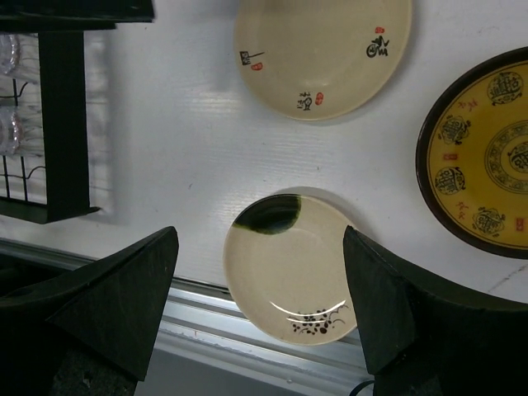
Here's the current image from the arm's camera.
**How far do I shift left or right to line up with the yellow-and-dark ornate plate @ (472,150)? Report lengths in centimetres. Round it.**
right 16 centimeters

**How far does the hand need to go straight ahead to be even with the yellow-and-dark ornate plate @ (472,150)? Report lengths in centimetres. Round it.**
approximately 11 centimeters

